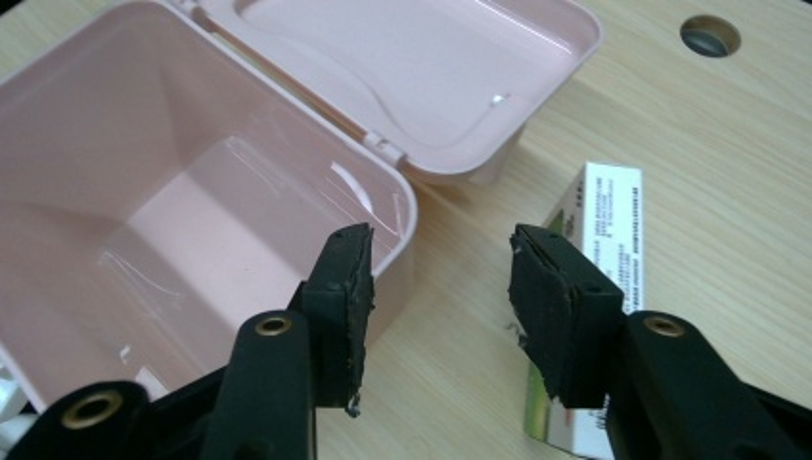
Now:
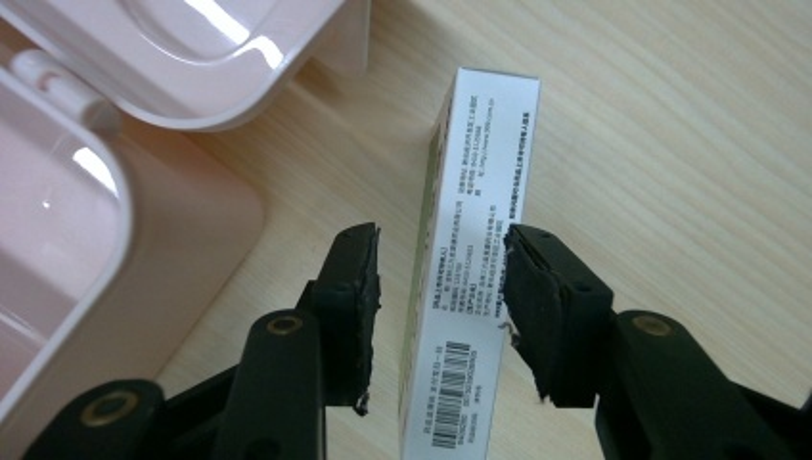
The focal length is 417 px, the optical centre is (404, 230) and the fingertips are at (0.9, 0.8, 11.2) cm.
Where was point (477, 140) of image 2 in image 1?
[604, 203]
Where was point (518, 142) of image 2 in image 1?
[632, 205]
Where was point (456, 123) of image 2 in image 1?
[588, 193]
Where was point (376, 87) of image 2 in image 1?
[496, 198]
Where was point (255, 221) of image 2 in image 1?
[409, 286]
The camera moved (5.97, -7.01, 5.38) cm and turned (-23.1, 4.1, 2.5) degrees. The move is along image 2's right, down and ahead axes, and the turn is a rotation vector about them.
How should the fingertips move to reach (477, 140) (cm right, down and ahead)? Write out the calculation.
Match in image 1: (604, 203)
Lens distortion: small
Corrected for the turn = (604, 203) rotated by (23.1, -4.1, -2.5) degrees = (584, 14)
Parallax in y = 14 - 140 = -126 px
Pixels from centre = 14 - 230 = -216 px
Depth = (focal length × move down - pixels from centre × move ahead) / parallax = (417 × (-7.01) - (-216) × 5.38) / (-126) = (-2923.17 - (-1162.08)) / (-126) = -1761.09 / (-126) = 14.0 cm
Right of the camera = (x - centre x) × depth / focal length = (477 - 404) × 14.0 / 417 = 2.5 cm
Down from the camera = (y - centre y) × depth / focal length = (140 - 230) × 14.0 / 417 = -3.0 cm
From the fingertips = (right, down, depth) - fingertips = (2.5, -3.0, 14.0) - (0.9, 0.8, 11.2) = (1.6, -3.8, 2.8) cm
Between the fingers? no
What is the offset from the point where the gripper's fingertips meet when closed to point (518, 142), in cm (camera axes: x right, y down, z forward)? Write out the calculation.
Match in image 1: (632, 205)
Lens distortion: small
Corrected for the turn = (632, 205) rotated by (23.1, -4.1, -2.5) degrees = (613, 16)
Parallax in y = 16 - 142 = -126 px
Pixels from centre = 16 - 230 = -214 px
Depth = (focal length × move down - pixels from centre × move ahead) / parallax = (417 × (-7.01) - (-214) × 5.38) / (-126) = (-2923.17 - (-1151.32)) / (-126) = -1771.85 / (-126) = 14.1 cm
Right of the camera = (x - centre x) × depth / focal length = (518 - 404) × 14.1 / 417 = 3.9 cm
Down from the camera = (y - centre y) × depth / focal length = (142 - 230) × 14.1 / 417 = -3.0 cm
From the fingertips = (right, down, depth) - fingertips = (3.9, -3.0, 14.1) - (0.9, 0.8, 11.2) = (3.0, -3.8, 2.9) cm
Between the fingers? no
